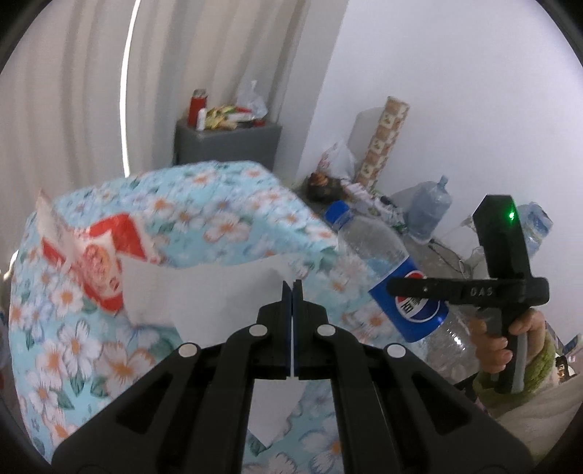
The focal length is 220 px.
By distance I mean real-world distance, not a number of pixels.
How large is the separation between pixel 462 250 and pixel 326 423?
179.2 centimetres

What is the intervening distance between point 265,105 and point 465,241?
1.798 metres

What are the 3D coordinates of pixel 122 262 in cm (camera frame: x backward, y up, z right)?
(-21.2, -3.3, -20.4)

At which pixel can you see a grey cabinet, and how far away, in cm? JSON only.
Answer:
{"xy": [226, 146], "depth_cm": 99.4}

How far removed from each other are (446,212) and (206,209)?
1.650 m

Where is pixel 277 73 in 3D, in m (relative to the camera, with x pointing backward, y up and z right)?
(-1.237, 1.099, -0.106)

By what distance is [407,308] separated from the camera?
18.9 centimetres

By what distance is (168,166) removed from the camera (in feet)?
3.448

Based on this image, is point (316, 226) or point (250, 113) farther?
point (250, 113)

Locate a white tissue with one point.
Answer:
(204, 292)

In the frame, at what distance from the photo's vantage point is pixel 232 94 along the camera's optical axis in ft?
3.797

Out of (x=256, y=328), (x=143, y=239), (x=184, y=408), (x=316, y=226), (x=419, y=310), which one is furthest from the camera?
(x=316, y=226)

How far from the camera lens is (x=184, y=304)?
219 mm

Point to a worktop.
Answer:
(73,350)

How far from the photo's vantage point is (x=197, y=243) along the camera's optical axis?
0.311 m

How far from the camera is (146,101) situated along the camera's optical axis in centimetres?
73.0

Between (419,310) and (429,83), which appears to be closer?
(419,310)

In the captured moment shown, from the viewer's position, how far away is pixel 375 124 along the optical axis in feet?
4.935

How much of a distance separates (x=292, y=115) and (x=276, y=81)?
301 mm

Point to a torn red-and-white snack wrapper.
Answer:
(98, 269)

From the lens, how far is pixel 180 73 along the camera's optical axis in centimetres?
76.1
